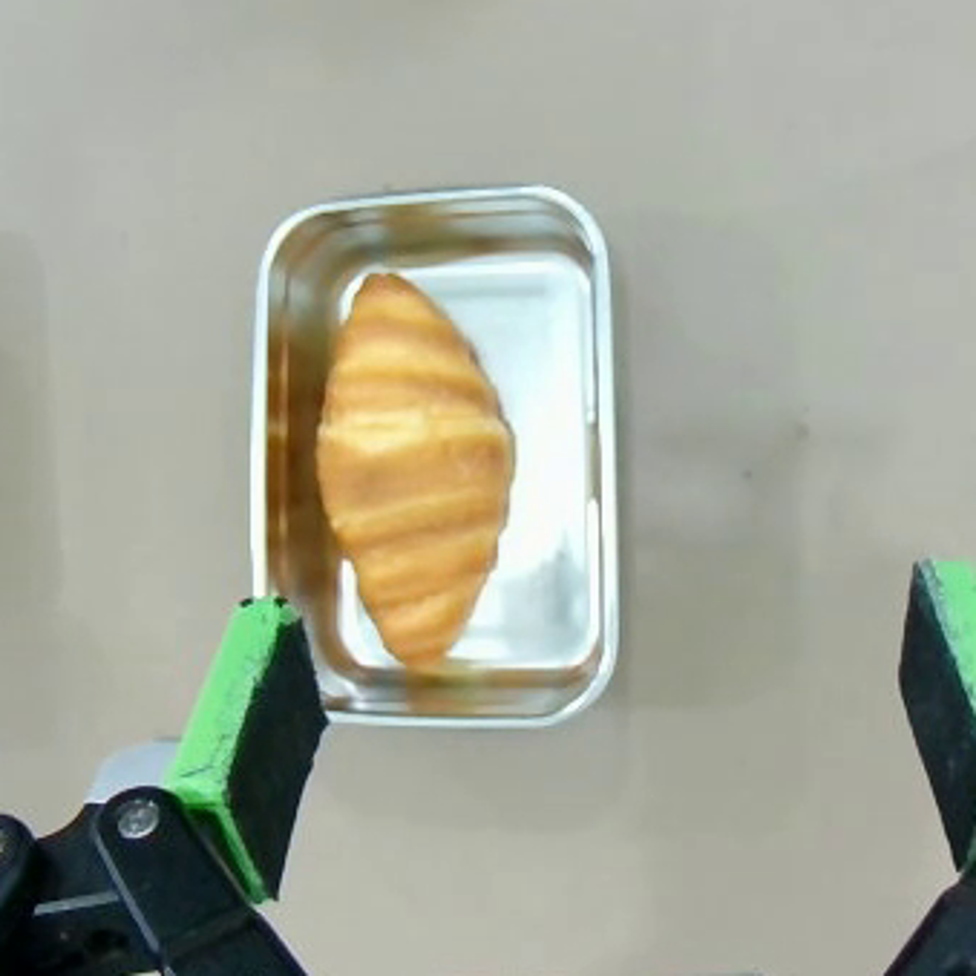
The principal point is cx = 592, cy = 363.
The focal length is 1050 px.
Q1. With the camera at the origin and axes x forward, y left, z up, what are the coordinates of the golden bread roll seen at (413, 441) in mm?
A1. [357, 61, -27]

